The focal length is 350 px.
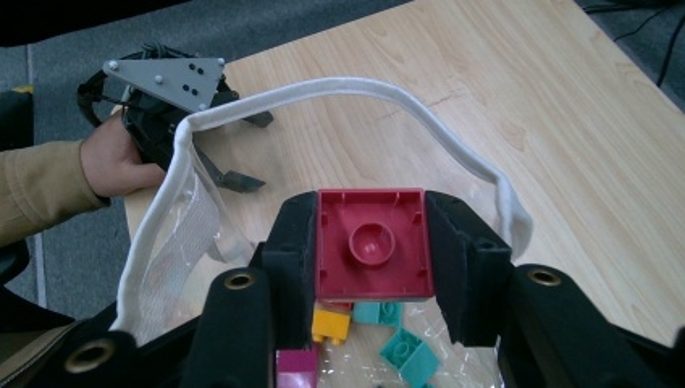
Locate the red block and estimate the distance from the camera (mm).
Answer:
(372, 243), 93 mm

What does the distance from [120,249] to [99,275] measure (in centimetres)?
8.8

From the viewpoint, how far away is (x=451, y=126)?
39.0cm

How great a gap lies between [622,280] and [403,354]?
0.22 metres

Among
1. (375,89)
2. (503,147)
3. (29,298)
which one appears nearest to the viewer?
(375,89)

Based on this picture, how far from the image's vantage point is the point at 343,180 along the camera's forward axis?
370 mm

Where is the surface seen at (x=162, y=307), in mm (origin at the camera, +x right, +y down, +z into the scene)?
(-101, 64, 197)

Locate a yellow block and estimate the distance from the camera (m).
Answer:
(331,324), 0.285 m

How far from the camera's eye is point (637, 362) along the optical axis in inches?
1.89

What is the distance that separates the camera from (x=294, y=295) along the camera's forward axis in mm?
71

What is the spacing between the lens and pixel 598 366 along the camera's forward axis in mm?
48

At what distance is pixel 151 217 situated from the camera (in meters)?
0.15

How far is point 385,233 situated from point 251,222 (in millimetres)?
284

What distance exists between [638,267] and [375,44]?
366 millimetres

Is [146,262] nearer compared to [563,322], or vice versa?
[563,322]

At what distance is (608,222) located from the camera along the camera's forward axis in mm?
340

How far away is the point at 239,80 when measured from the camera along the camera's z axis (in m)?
0.43

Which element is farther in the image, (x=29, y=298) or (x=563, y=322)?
(x=29, y=298)

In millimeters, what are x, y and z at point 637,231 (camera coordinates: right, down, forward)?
(284, 37, 335)
